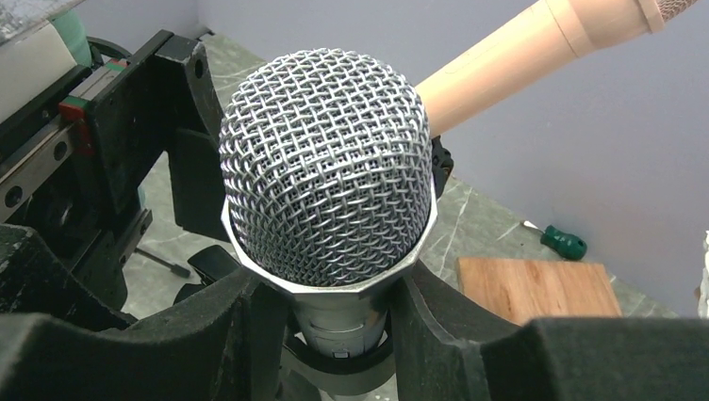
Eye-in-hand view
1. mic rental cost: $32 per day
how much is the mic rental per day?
$32 per day
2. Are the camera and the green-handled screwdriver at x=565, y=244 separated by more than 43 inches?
nope
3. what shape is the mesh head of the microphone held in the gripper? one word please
rounded
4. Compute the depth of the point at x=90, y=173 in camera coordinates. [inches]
5.3 inches
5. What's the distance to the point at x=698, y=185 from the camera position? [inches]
18.1 inches
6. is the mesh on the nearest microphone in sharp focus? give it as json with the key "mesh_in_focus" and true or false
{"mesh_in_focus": true}
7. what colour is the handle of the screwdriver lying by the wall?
dark green
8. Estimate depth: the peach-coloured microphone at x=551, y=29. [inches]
7.5 inches
